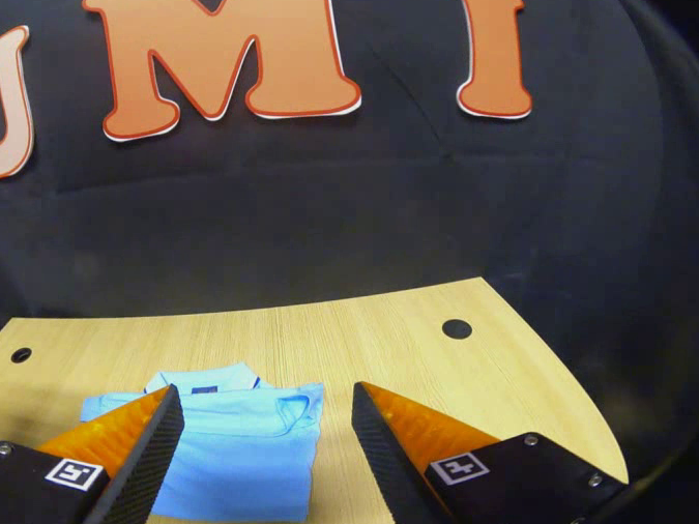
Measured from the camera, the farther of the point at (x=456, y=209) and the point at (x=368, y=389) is the point at (x=456, y=209).
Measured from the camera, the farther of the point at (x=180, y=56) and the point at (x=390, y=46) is the point at (x=390, y=46).
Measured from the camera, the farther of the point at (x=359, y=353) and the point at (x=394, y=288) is the point at (x=394, y=288).
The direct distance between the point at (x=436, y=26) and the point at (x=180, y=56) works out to 0.338 m.
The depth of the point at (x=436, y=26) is 0.331 m.
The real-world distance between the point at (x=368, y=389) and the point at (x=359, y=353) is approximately 0.373 m.
